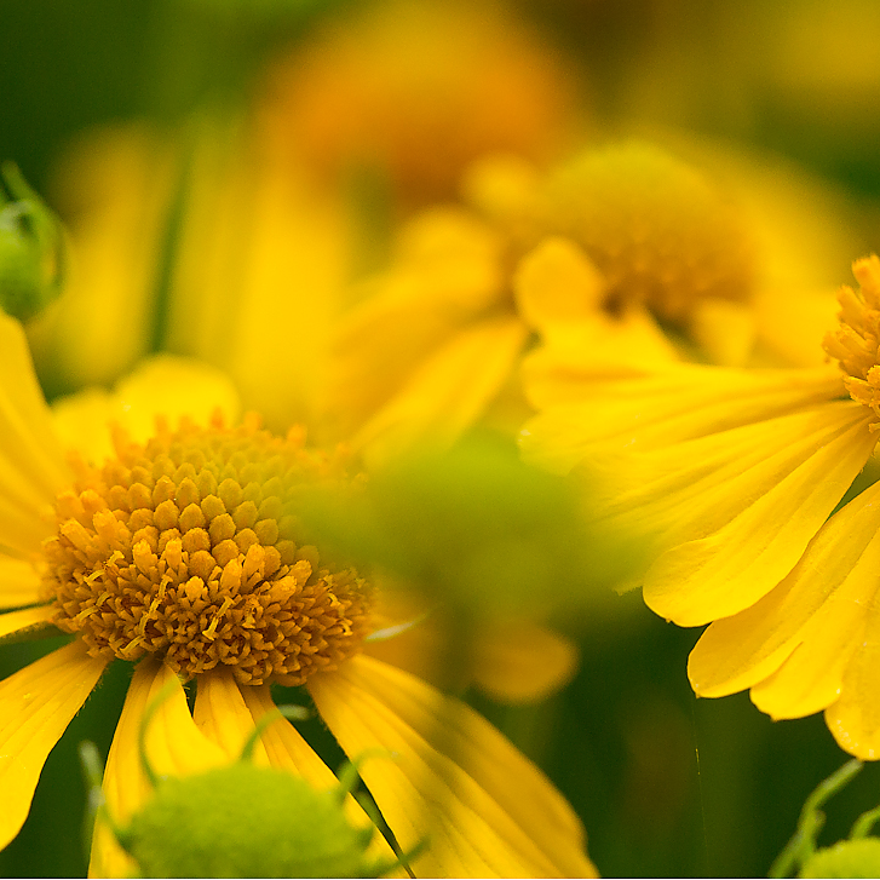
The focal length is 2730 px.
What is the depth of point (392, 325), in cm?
17.9
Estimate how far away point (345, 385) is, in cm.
17.4
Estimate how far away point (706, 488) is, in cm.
14.8
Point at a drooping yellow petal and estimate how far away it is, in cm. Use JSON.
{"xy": [653, 403], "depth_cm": 15.4}
